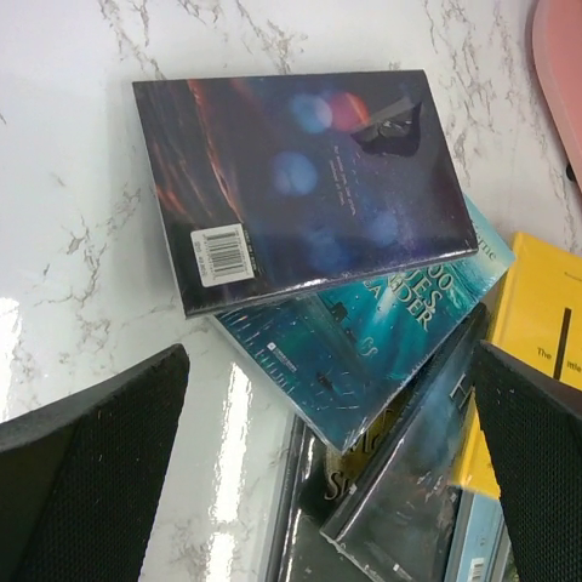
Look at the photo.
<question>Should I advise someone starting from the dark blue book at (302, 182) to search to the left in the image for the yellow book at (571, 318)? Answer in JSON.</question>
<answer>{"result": "no"}</answer>
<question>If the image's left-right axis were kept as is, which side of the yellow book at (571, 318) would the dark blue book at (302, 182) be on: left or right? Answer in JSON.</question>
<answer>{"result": "left"}</answer>
